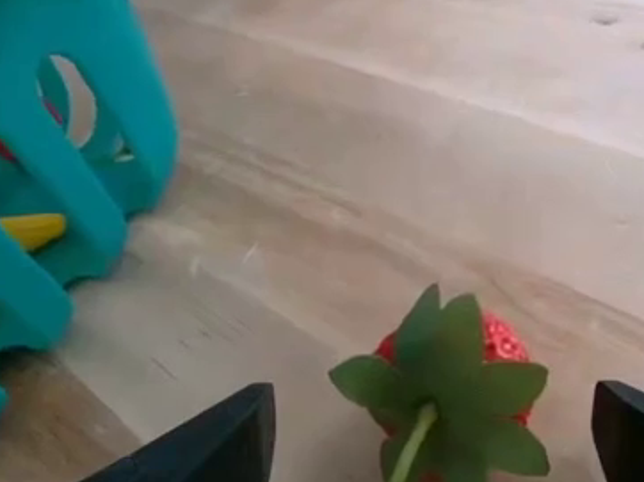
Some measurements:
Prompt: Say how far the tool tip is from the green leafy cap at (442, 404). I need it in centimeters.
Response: About 1.1 cm.

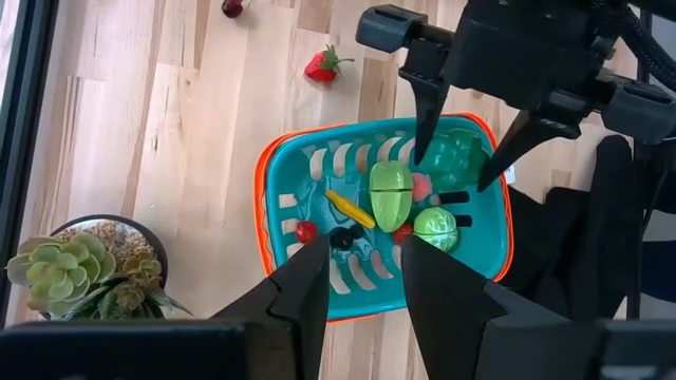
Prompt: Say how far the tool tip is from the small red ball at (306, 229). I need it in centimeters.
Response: About 25.9 cm.

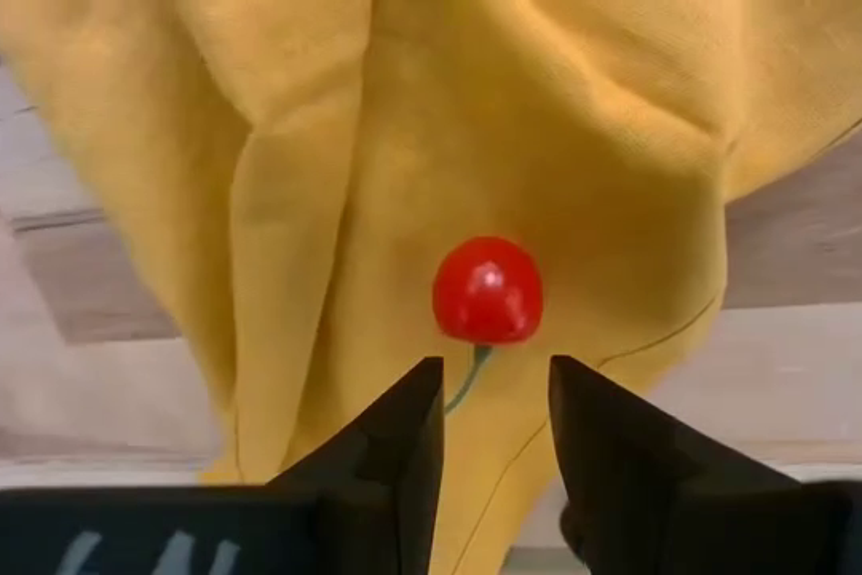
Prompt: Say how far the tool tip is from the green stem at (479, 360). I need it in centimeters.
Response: About 2.5 cm.

